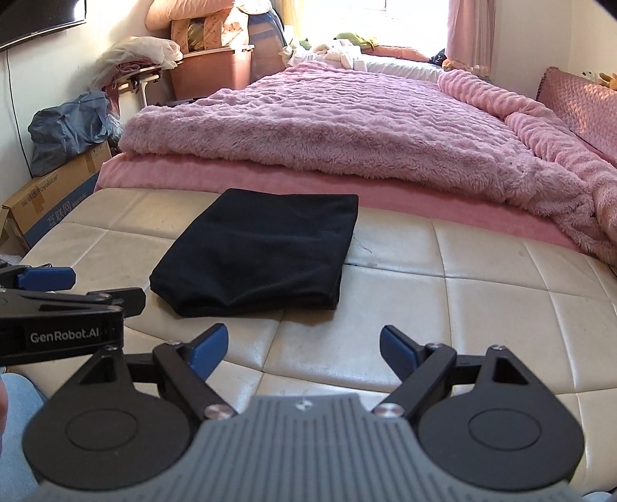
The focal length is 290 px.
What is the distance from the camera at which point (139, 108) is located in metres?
1.437

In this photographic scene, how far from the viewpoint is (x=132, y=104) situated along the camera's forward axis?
55.23 inches

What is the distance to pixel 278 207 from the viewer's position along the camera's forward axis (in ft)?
1.438

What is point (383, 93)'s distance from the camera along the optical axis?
3.738ft

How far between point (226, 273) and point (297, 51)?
2185 millimetres

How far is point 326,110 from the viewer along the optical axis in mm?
635

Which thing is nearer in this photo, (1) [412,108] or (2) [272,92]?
(1) [412,108]

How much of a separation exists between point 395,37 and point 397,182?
225.5 cm

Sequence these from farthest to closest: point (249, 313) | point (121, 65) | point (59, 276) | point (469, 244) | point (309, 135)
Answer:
point (121, 65), point (309, 135), point (469, 244), point (249, 313), point (59, 276)

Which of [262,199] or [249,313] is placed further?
[262,199]

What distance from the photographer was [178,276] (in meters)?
0.323

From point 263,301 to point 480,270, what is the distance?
1.034 ft

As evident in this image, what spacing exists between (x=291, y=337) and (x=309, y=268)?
8.0cm

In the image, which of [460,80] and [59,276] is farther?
[460,80]

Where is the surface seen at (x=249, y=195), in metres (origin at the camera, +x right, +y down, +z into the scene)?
(-0.094, -0.106, 0.467)

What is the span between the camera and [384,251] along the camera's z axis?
40.9 centimetres

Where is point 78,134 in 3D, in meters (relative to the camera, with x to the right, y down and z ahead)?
(-1.051, -0.573, 0.919)

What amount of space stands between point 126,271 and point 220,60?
5.791 feet

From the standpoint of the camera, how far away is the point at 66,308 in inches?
3.48

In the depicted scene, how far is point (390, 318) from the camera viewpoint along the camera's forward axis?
317 mm

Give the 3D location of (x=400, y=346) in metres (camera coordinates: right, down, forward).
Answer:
(0.039, 0.036, 0.109)

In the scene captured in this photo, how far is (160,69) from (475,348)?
204.6 cm

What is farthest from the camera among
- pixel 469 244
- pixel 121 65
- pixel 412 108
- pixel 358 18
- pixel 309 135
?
pixel 358 18
